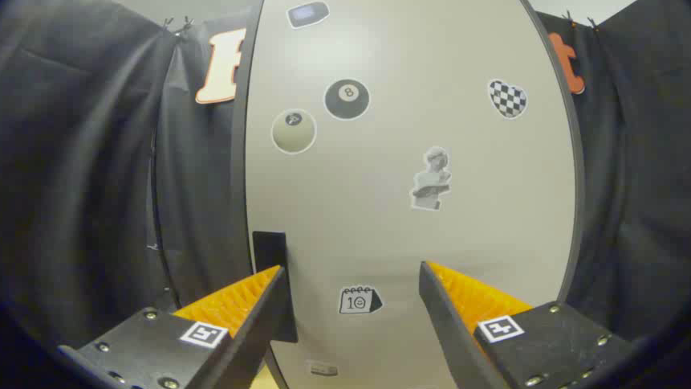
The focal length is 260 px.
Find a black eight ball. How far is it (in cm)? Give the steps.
Location: (347, 99)
Edges: (325, 99), (368, 99)
Apparent size = 368 − 325 = 43 px
True size ≈ 4.0 cm
Distance = focal length × true size / apparent size = 260 × 4.0 / 43 = 24.2 cm
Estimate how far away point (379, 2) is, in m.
0.256
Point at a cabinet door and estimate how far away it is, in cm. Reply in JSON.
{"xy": [478, 251], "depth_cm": 20.6}
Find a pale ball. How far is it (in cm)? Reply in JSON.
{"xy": [294, 130], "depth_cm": 23.4}
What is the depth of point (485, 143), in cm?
21.9
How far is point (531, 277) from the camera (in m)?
0.197
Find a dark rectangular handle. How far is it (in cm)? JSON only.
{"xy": [270, 253], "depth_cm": 21.3}
